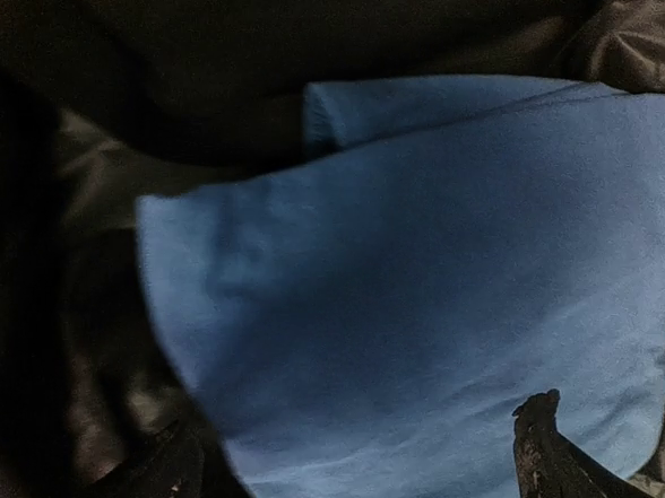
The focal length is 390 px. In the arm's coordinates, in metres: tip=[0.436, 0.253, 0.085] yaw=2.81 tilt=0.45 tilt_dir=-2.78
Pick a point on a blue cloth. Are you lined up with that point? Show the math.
Blue cloth: at (430, 282)
Where the gripper would land: (338, 416)
Offset right in the picture ≈ 0.028 m
Offset up in the picture ≈ 0.038 m
Picture right, in the arm's axes = (cos(yaw), sin(yaw)) = (cos(2.81), sin(2.81)) = (-0.946, 0.326)
Picture up, in the arm's axes = (-sin(yaw), cos(yaw)) = (-0.326, -0.946)
Move = offset right × picture right + offset up × picture up = 0.028 × (-0.946, 0.326) + 0.038 × (-0.326, -0.946) = (-0.039, -0.027) m
New position = tip + move = (0.436, 0.253) + (-0.039, -0.027) = (0.397, 0.226) m
Distance to move = √((-0.039)² + (-0.027)²) = 0.047 m
Lined up (within 0.02 m)? 0.047 ≥ 0.02, so no
